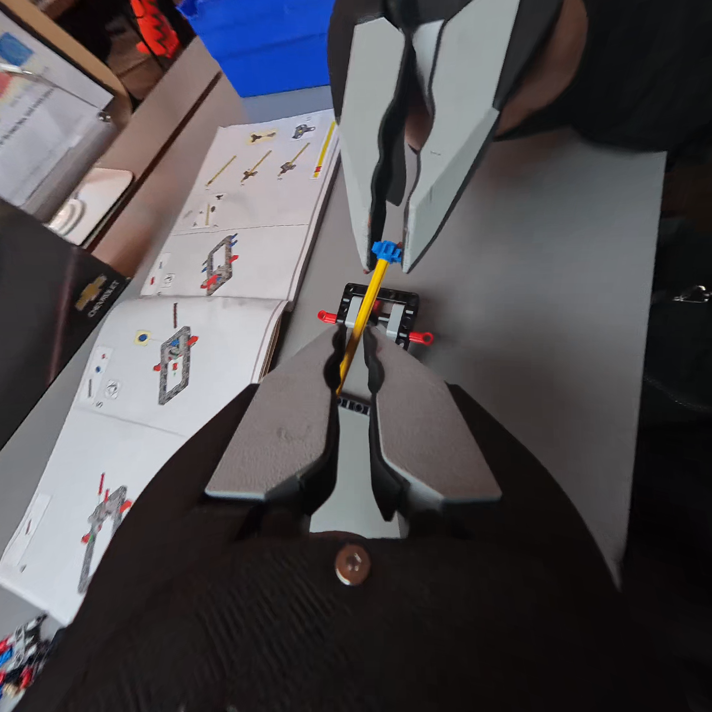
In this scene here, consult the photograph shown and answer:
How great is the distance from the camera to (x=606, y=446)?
163 millimetres

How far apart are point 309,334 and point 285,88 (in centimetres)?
38.5

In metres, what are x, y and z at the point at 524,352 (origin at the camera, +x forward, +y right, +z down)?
(0.193, 0.109, -0.002)

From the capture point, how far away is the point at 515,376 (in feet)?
0.622

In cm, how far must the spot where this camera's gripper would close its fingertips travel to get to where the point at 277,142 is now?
33.1

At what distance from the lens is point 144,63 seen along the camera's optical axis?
2413 millimetres

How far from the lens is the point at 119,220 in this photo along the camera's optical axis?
1.332 ft

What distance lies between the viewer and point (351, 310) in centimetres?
21.6

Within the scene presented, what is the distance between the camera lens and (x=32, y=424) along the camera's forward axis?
0.298 meters

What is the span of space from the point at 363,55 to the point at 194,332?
235mm

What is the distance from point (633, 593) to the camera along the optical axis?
133 mm

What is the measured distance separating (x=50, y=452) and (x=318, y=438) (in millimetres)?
346

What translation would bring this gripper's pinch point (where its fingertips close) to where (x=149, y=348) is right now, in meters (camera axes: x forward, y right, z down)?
(0.125, -0.191, 0.008)

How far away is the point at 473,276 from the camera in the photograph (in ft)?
0.736

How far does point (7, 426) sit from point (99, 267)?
18.2cm

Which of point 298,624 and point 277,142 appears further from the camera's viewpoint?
point 277,142

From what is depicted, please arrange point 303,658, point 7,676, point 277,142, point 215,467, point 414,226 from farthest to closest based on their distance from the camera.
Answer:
point 277,142 → point 7,676 → point 414,226 → point 215,467 → point 303,658

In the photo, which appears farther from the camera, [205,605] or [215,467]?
[215,467]

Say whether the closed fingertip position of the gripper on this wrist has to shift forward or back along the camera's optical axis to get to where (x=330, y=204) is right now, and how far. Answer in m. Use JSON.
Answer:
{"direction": "forward", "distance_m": 0.147}

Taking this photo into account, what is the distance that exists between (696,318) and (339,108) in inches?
10.00

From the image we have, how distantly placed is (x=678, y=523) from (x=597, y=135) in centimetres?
26.0

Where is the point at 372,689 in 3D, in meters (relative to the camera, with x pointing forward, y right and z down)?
(0.038, 0.002, 0.043)

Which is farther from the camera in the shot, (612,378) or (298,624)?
(612,378)

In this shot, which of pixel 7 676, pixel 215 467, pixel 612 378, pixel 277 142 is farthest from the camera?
pixel 277 142

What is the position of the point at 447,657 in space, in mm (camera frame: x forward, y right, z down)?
(41, 13, 41)

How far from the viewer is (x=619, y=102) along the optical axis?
0.651 ft

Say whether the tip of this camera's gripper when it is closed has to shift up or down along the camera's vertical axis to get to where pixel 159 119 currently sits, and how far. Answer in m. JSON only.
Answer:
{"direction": "up", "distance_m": 0.379}
